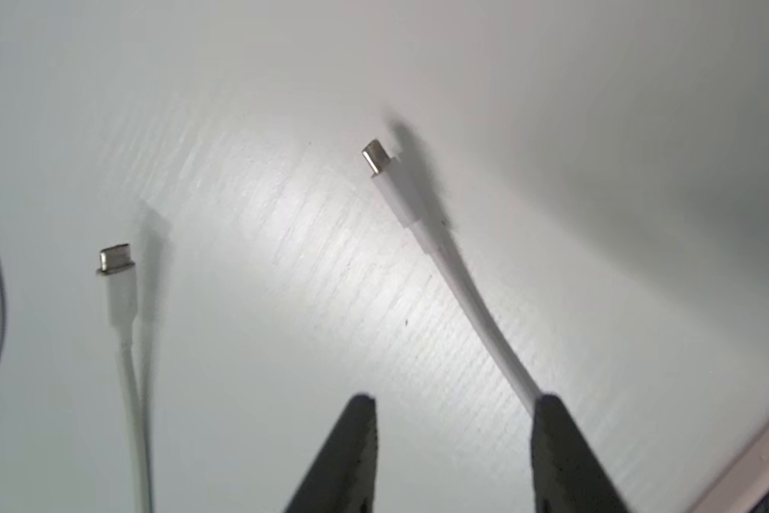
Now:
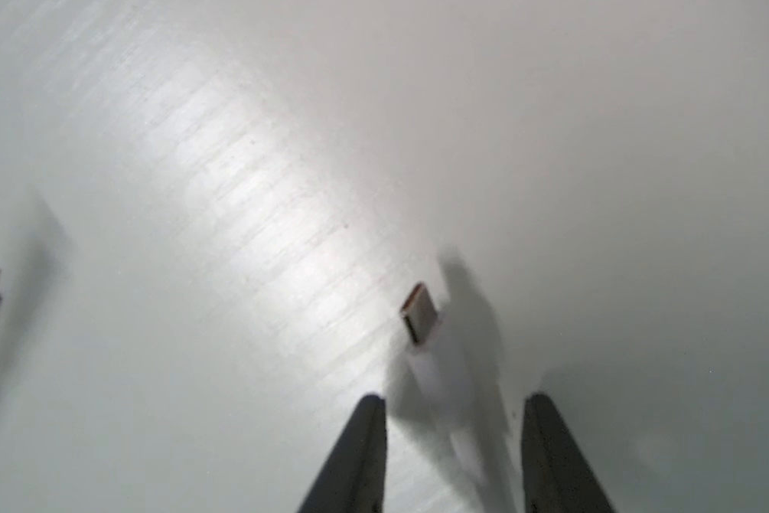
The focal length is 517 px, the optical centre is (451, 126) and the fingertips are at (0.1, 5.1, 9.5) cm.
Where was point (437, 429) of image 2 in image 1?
[401, 224]
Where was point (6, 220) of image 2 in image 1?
[127, 222]
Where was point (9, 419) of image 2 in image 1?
[162, 353]
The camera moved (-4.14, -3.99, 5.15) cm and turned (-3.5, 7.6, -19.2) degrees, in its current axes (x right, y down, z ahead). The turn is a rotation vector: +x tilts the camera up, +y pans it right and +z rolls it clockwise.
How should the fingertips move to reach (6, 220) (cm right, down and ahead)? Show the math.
Same point in image 1: (127, 222)
Lens distortion: small
Without the rotation = (127, 222) rotated by (3.5, -7.6, 19.2) degrees = (14, 64)
Disparity in y = 64 - 220 = -156 px
Pixels from centre = 64 - 126 = -62 px
Depth = (focal length * move down - pixels from centre * move ahead) / disparity = (517 * (-3.99) - (-62) * 5.15) / (-156) = (-2062.83 - (-319.3)) / (-156) = -1743.53 / (-156) = 11.2 cm
Right of the camera = (x - centre x) * depth / focal length = (6 - 451) * 11.2 / 517 = -9.6 cm
Down from the camera = (y - centre y) * depth / focal length = (220 - 126) * 11.2 / 517 = 2.0 cm
Offset = (right, down, depth) - fingertips = (-9.6, 2.0, 11.2) - (0.1, 5.1, 9.5) = (-9.7, -3.1, 1.7) cm
Would the fingertips close on that exact spot? no
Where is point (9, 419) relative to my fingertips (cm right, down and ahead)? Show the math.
Same point in image 1: (162, 353)
Lens distortion: small
Without the rotation = (162, 353) rotated by (3.5, -7.6, 19.2) degrees = (12, 210)
Disparity in y = 210 - 419 = -209 px
Pixels from centre = 210 - 126 = 84 px
Depth = (focal length * move down - pixels from centre * move ahead) / disparity = (517 * (-3.99) - 84 * 5.15) / (-209) = (-2062.83 - 432.6) / (-209) = -2495.43 / (-209) = 11.9 cm
Right of the camera ~ -10.2 cm
Down from the camera ~ 6.3 cm
Offset = (right, down, depth) - fingertips = (-10.2, 6.3, 11.9) - (0.1, 5.1, 9.5) = (-10.3, 1.2, 2.4) cm
Would the fingertips close on that exact spot? no
